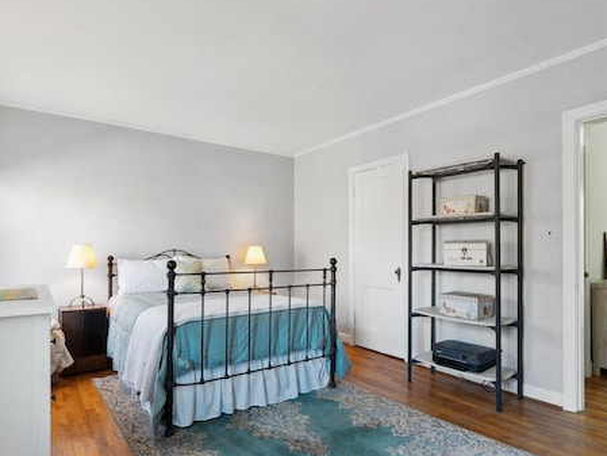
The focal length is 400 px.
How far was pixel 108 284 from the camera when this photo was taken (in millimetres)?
4229

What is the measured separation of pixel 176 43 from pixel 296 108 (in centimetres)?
148

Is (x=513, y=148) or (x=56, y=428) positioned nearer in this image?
(x=56, y=428)

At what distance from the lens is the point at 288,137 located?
4919mm

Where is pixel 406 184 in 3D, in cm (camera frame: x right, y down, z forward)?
(105, -44, 408)

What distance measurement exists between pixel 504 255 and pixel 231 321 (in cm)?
226

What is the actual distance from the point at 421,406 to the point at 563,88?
2.54m

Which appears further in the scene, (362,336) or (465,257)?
(362,336)

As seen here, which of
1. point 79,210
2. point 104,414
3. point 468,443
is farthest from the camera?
point 79,210

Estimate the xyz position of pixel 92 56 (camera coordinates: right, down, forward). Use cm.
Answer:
(-152, -124, 290)

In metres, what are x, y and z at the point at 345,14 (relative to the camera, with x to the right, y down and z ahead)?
(0.25, -1.26, 2.38)

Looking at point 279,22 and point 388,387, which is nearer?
point 279,22

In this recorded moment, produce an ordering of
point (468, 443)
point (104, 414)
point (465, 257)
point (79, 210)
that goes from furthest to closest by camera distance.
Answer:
1. point (79, 210)
2. point (465, 257)
3. point (104, 414)
4. point (468, 443)

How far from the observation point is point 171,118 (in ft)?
14.0

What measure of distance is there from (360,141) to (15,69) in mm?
3292

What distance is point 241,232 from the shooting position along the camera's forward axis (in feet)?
17.3

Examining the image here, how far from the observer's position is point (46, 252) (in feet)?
13.0

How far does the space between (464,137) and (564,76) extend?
2.76ft

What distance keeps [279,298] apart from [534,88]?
104 inches

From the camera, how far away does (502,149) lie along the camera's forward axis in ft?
10.8

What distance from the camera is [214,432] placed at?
8.12ft

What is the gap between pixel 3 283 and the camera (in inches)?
149

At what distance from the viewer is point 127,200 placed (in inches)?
174
